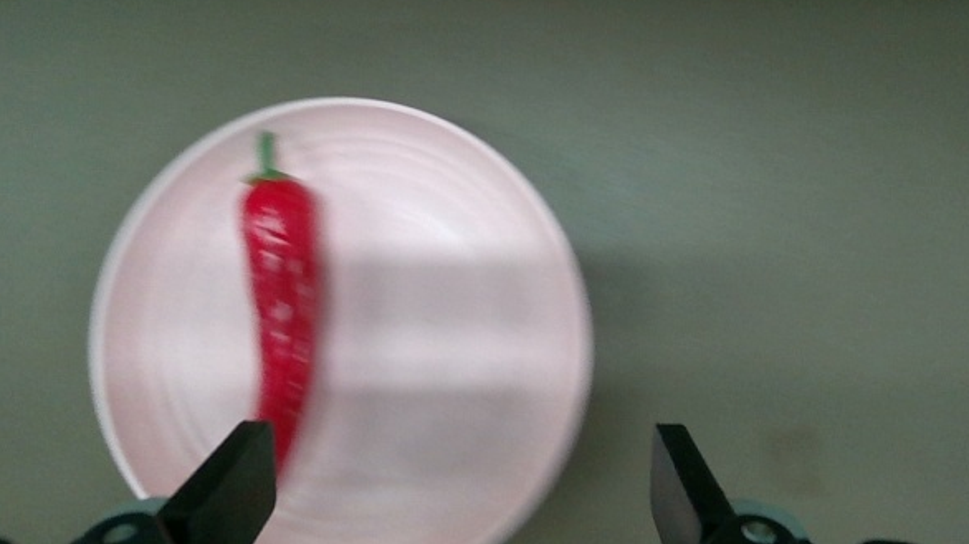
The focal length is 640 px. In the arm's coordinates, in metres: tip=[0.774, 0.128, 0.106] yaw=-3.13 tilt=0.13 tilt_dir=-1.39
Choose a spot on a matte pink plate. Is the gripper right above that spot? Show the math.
Matte pink plate: at (467, 286)
Where the gripper would land: (488, 348)
Error right in the picture ≈ -0.009 m
Error up in the picture ≈ 0.027 m
Picture right, in the arm's axes = (cos(yaw), sin(yaw)) = (cos(-3.13), sin(-3.13)) = (-1.000, -0.012)
Picture up, in the arm's axes = (-sin(yaw), cos(yaw)) = (0.012, -1.000)
Move = error right × picture right + error up × picture up = -0.009 × (-1.000, -0.012) + 0.027 × (0.012, -1.000) = (0.009, -0.027) m
Goal = tip + move = (0.774, 0.128) + (0.009, -0.027) = (0.783, 0.101) m
Distance to move = √(0.009² + (-0.027)²) = 0.028 m
Lined up (within 0.02 m)? 0.028 ≥ 0.02, so no
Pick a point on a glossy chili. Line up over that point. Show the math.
Glossy chili: at (281, 303)
Where the gripper would land: (488, 348)
Error right in the picture ≈ -0.085 m
Error up in the picture ≈ 0.023 m
Picture right, in the arm's axes = (cos(yaw), sin(yaw)) = (cos(-3.13), sin(-3.13)) = (-1.000, -0.012)
Picture up, in the arm's axes = (-sin(yaw), cos(yaw)) = (0.012, -1.000)
Move = error right × picture right + error up × picture up = -0.085 × (-1.000, -0.012) + 0.023 × (0.012, -1.000) = (0.085, -0.022) m
Goal = tip + move = (0.774, 0.128) + (0.085, -0.022) = (0.859, 0.106) m
Distance to move = √(0.085² + (-0.022)²) = 0.088 m
Lined up before moving (within 0.02 m)? 0.088 ≥ 0.02, so no
